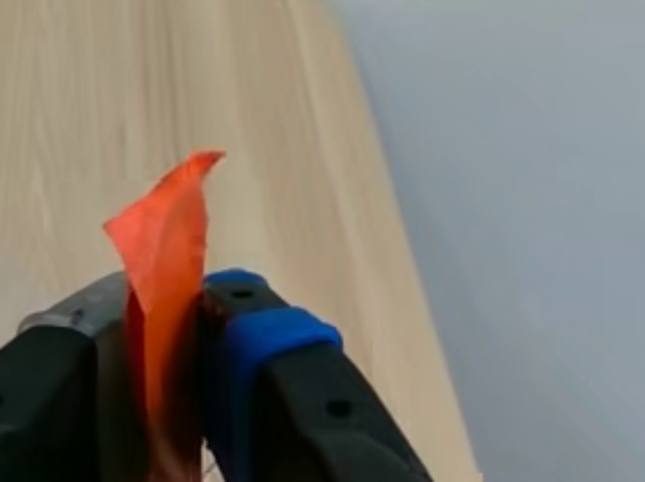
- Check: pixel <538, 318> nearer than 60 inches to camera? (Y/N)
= Y
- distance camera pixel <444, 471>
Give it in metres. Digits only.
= 0.609
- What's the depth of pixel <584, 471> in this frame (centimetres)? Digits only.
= 112.6
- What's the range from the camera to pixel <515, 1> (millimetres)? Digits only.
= 891
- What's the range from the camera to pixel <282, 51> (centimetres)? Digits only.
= 83.2
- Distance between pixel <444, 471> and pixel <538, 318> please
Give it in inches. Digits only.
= 18.6
